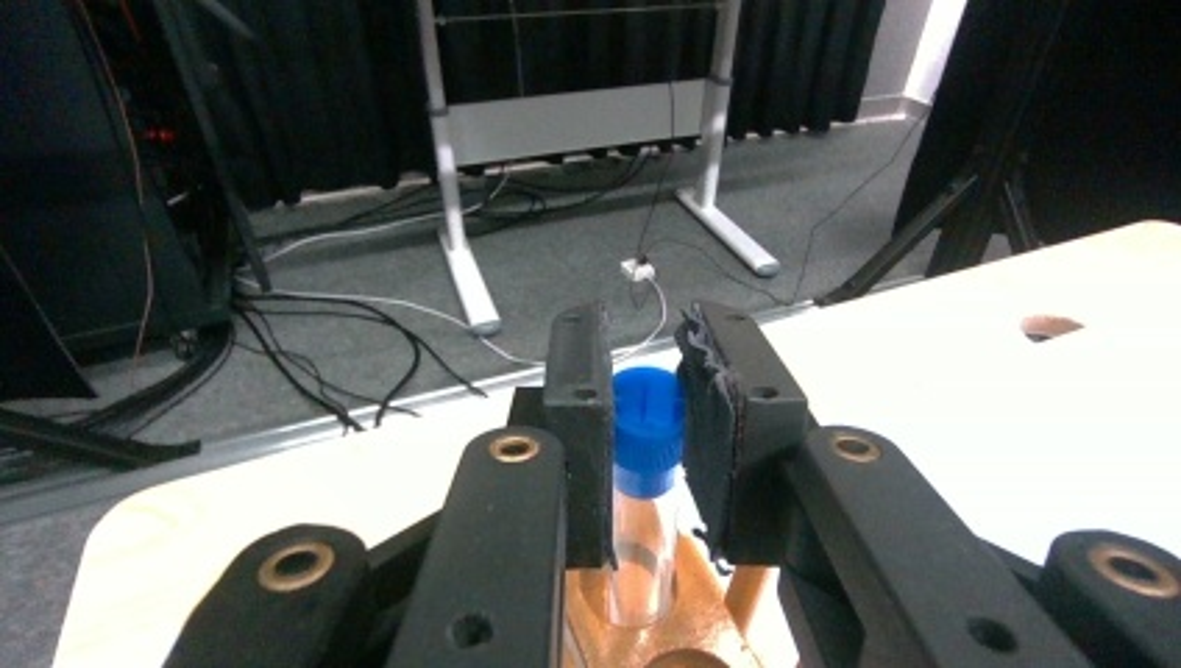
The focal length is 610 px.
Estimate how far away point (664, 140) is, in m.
2.079
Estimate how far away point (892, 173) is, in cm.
206.8
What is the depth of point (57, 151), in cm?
94.9
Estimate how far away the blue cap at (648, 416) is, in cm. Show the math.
Physical span ≈ 1.9 cm
Edges: (648, 368), (648, 496)
Apparent span = 496 - 368 = 128 px
Depth = focal length · physical span / apparent span = 610 · 1.9 / 128 = 9.1 cm
